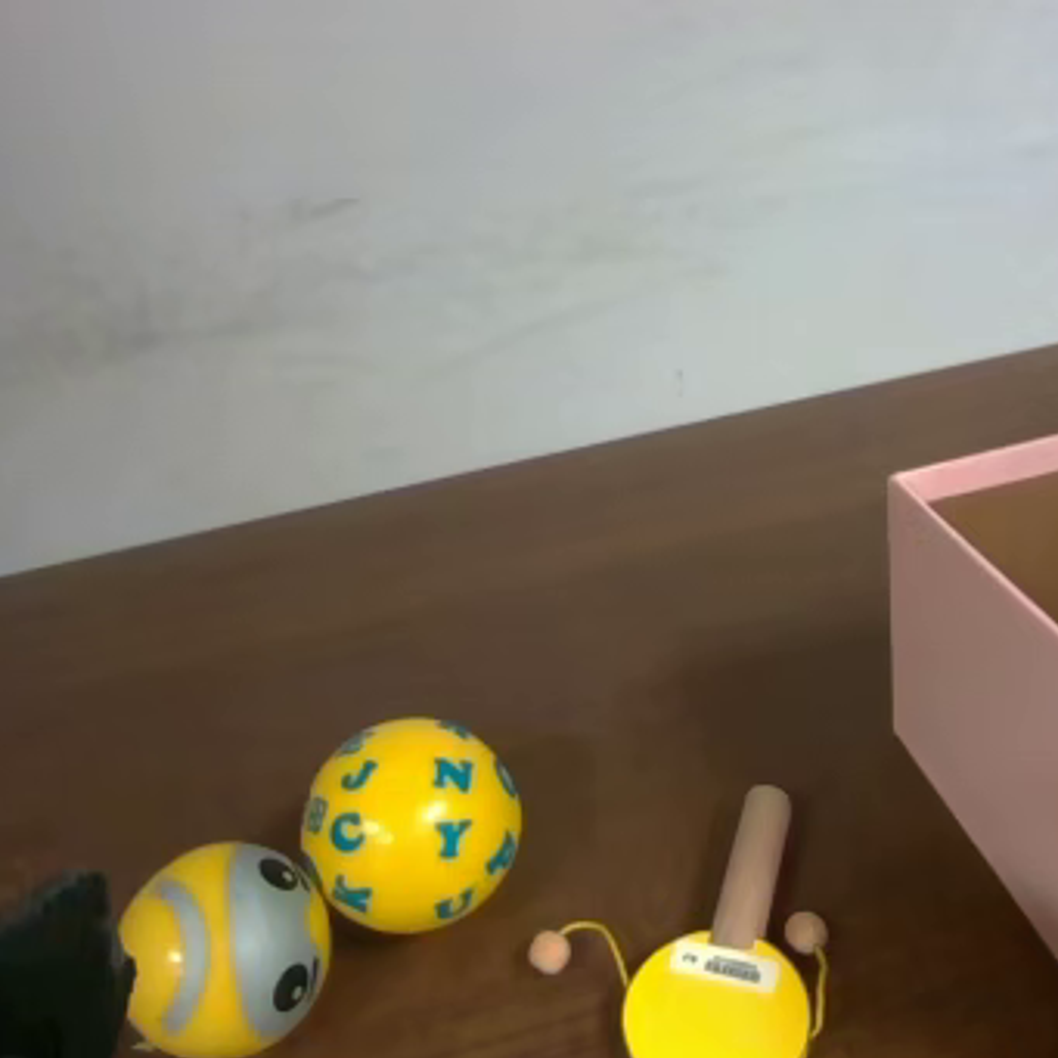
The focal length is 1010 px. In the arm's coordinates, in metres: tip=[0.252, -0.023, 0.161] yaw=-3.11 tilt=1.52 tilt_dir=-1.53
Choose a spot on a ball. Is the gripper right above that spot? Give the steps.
Ball: at (411, 808)
Spot straight below the gripper: below the image
Offset right in the image: about -0.074 m
Offset up in the image: about 0.145 m
Image right, in the arm's axes = (cos(yaw), sin(yaw)) = (cos(-3.11), sin(-3.11)) = (-1.000, -0.032)
Image up, in the arm's axes = (-sin(yaw), cos(yaw)) = (0.032, -1.000)
Move = offset right * image right + offset up * image up = -0.074 * (-1.000, -0.032) + 0.145 * (0.032, -1.000) = (0.079, -0.143) m
New position = tip + move = (0.252, -0.023) + (0.079, -0.143) = (0.331, -0.166) m
Distance to move = sqrt(0.079^2 + (-0.143)^2) = 0.163 m
Lined up (within 0.02 m)? 0.163 >= 0.02, so no
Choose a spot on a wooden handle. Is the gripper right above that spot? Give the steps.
Wooden handle: at (764, 820)
Spot straight below the gripper: below the image
Offset right in the image: about 0.023 m
Offset up in the image: about 0.167 m
Image right, in the arm's axes = (cos(yaw), sin(yaw)) = (cos(-3.11), sin(-3.11)) = (-1.000, -0.032)
Image up, in the arm's axes = (-sin(yaw), cos(yaw)) = (0.032, -1.000)
Move = offset right * image right + offset up * image up = 0.023 * (-1.000, -0.032) + 0.167 * (0.032, -1.000) = (-0.018, -0.168) m
New position = tip + move = (0.252, -0.023) + (-0.018, -0.168) = (0.234, -0.191) m
Distance to move = sqrt((-0.018)^2 + (-0.168)^2) = 0.169 m
Lined up (within 0.02 m)? 0.169 >= 0.02, so no
